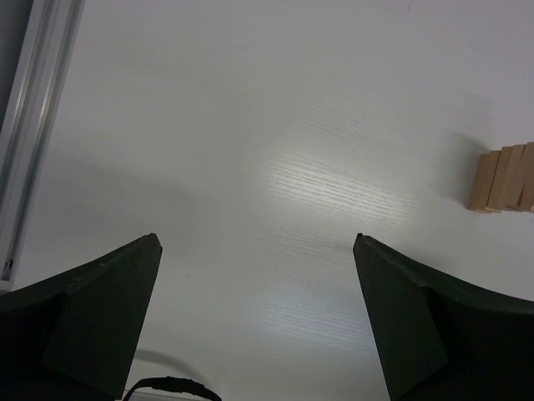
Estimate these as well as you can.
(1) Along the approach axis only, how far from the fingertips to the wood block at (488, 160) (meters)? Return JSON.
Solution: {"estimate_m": 0.215}
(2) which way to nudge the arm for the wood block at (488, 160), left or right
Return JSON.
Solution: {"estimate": "right"}
